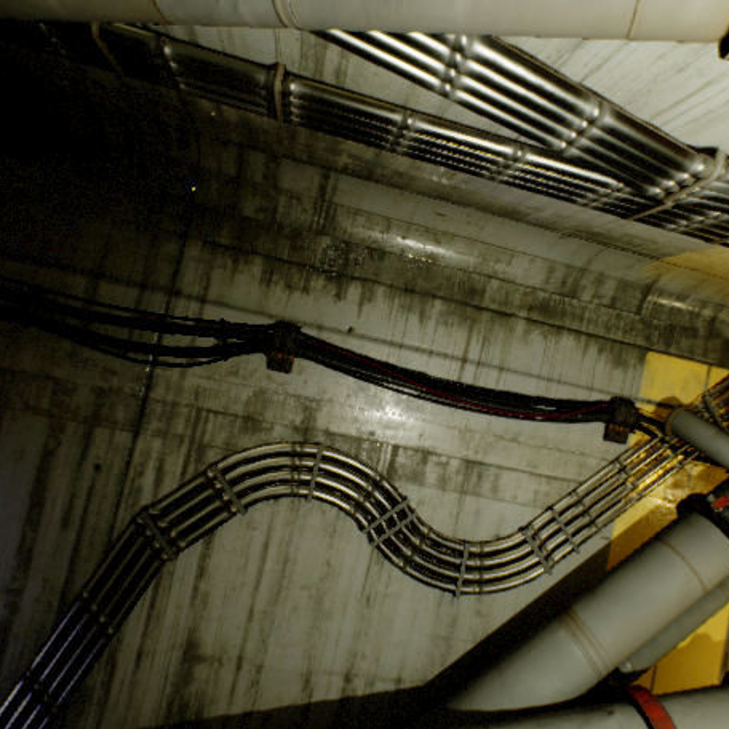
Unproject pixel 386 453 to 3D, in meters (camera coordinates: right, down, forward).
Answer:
(0.19, 0.72, 4.33)

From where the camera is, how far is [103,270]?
395 centimetres

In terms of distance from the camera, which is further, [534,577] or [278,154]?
[534,577]

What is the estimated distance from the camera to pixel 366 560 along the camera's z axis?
14.3 feet

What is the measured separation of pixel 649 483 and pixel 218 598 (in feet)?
12.4

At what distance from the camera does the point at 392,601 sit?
4416 mm

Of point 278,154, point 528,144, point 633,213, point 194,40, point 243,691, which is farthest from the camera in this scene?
point 243,691

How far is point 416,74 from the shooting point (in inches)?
76.4

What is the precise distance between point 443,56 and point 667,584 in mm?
4039

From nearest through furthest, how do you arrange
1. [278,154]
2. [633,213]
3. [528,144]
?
[528,144] → [633,213] → [278,154]

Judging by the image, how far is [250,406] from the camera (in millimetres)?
4165

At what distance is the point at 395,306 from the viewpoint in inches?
168

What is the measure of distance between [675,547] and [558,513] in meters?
0.87

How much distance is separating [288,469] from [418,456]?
42.2 inches

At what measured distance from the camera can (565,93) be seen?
186 centimetres

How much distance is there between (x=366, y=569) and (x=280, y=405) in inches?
60.3

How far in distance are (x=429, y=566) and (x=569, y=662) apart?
46.4 inches

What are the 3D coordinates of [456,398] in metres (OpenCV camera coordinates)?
(0.77, 0.27, 4.28)

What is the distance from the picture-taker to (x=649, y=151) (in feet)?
6.90

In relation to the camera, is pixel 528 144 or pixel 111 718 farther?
pixel 111 718

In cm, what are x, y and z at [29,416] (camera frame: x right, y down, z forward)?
(-251, 37, 396)

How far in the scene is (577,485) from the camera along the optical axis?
458 centimetres
